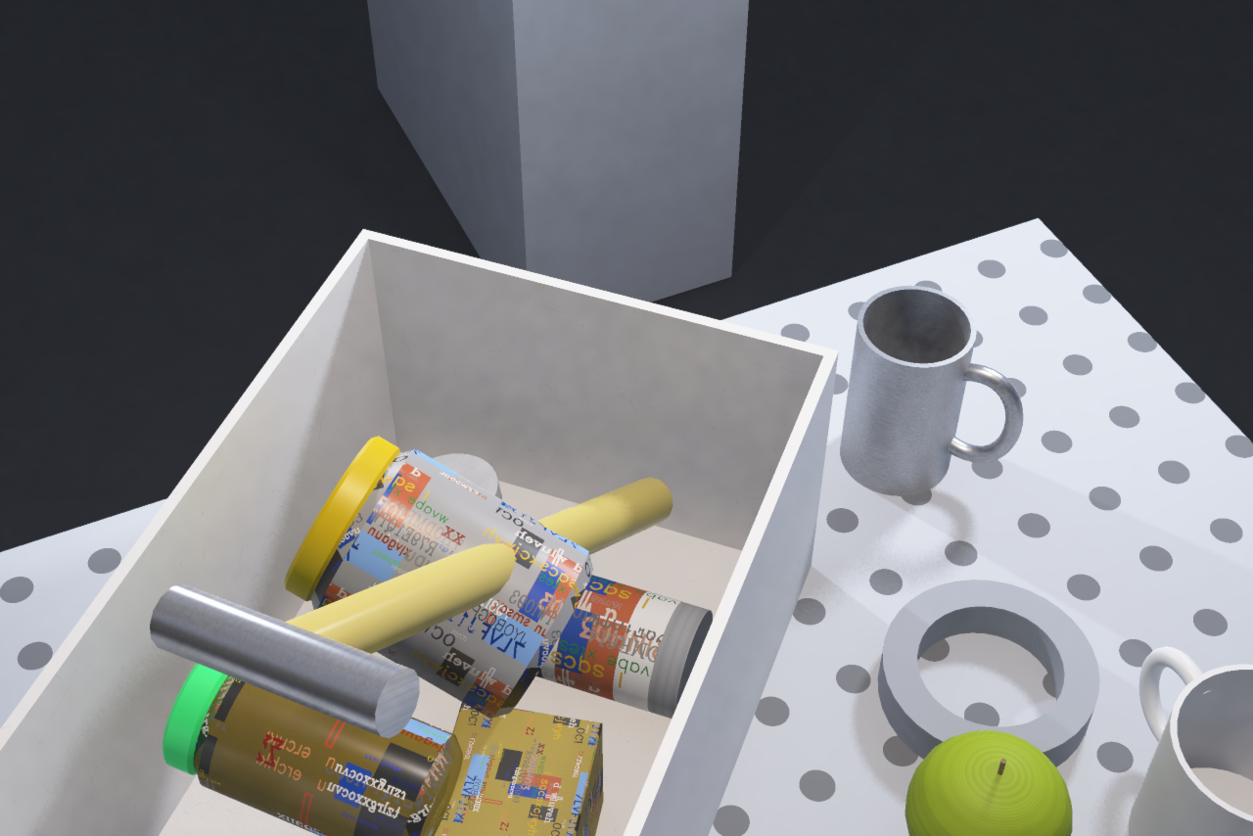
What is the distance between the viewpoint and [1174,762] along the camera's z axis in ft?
2.623

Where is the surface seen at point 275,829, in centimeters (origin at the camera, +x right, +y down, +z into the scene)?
(-17.4, 20.4, 86.7)

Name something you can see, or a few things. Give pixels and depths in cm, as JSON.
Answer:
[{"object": "hammer", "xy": [376, 619], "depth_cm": 69.5}, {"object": "mug", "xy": [1205, 746], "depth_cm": 87.7}]

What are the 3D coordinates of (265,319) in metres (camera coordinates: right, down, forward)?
(-0.487, -0.133, 2.362)

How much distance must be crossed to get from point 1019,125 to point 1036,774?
1986 millimetres

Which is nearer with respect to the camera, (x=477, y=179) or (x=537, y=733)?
(x=537, y=733)

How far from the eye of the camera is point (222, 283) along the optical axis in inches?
94.92

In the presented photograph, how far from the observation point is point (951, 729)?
2.897ft

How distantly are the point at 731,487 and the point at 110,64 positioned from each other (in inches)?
82.40

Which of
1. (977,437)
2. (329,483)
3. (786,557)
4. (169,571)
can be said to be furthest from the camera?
(977,437)

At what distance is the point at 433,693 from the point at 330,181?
1.744 m

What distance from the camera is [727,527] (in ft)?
3.211

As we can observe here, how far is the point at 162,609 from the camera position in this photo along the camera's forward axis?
67.6 centimetres

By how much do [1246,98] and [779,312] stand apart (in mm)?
1850

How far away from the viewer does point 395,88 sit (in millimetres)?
2601

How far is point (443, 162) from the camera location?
2.469m

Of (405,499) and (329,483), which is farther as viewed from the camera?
(329,483)

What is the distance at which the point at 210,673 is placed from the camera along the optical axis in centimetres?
75.4
